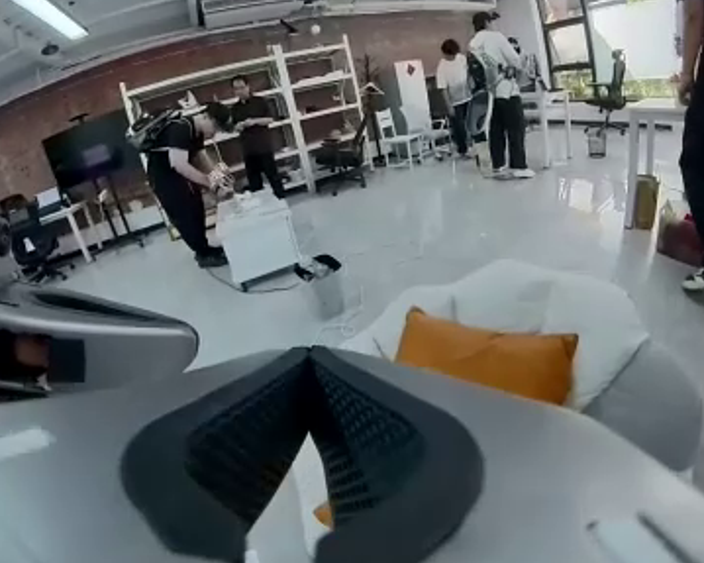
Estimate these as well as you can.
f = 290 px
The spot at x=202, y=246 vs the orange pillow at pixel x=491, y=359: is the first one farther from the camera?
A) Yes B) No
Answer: A
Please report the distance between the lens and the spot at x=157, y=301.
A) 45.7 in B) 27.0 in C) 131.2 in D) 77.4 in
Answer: D
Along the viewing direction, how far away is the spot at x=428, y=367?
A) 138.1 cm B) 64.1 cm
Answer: B
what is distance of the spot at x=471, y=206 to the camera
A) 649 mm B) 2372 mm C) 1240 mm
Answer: B
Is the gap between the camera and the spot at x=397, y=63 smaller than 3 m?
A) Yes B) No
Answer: B
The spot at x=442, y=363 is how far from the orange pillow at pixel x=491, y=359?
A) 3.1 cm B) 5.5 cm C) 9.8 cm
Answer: C
